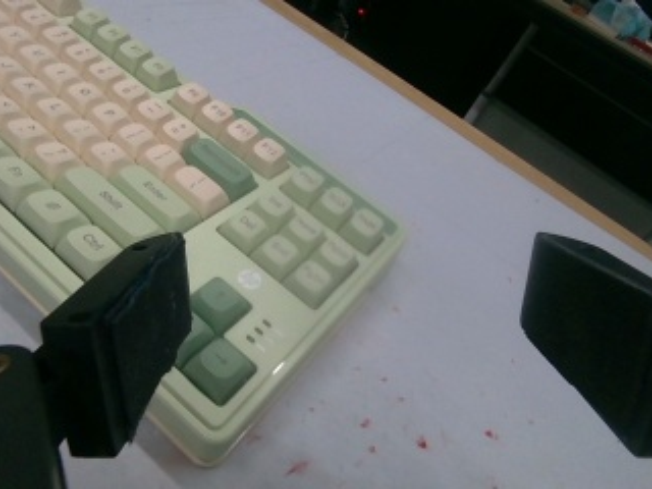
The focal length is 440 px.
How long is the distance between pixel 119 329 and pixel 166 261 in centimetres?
2.1

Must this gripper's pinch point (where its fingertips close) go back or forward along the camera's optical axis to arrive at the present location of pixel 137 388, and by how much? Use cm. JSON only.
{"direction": "back", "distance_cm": 3.9}

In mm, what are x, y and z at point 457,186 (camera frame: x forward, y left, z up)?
(370, -109, 48)

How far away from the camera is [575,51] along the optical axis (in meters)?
1.38

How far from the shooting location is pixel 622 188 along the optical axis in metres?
1.50

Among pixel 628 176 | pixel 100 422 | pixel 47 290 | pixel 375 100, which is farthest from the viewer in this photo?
pixel 628 176

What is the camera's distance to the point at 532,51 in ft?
4.74

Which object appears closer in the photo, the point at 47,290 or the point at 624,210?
the point at 47,290

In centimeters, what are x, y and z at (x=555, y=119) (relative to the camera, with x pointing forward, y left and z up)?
(151.0, -78.1, 42.7)

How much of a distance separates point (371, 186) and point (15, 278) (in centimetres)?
22.3

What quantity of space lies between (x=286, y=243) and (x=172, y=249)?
11.1cm

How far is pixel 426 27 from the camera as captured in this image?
1.70 meters

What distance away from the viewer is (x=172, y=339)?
8.8cm

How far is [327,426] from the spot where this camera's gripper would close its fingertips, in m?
0.10

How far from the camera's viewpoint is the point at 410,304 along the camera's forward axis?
25.3 cm

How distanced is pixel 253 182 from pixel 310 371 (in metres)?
0.10

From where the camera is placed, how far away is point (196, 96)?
243mm

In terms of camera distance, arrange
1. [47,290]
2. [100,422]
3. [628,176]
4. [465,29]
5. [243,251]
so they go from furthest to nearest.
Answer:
[465,29], [628,176], [243,251], [47,290], [100,422]

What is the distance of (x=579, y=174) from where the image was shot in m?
1.55

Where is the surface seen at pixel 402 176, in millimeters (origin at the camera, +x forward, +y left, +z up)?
(347, -59, 53)

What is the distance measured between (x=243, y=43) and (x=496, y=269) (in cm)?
29.4

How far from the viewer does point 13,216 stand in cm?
16.9

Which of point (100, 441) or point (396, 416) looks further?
point (396, 416)

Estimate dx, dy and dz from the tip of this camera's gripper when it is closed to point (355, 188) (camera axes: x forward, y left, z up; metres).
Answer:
(0.140, -0.009, 0.038)

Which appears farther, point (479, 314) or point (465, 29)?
point (465, 29)

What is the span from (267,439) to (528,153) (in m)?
1.67

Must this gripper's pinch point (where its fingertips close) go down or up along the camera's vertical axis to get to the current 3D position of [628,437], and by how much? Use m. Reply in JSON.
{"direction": "down", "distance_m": 0.025}
